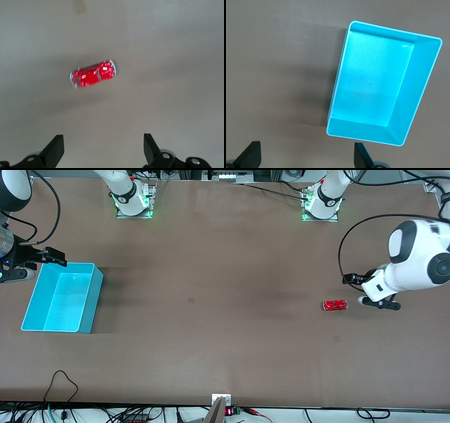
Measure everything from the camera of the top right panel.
jaw tip to the box at pixel [371, 80] distance: 40.7 centimetres
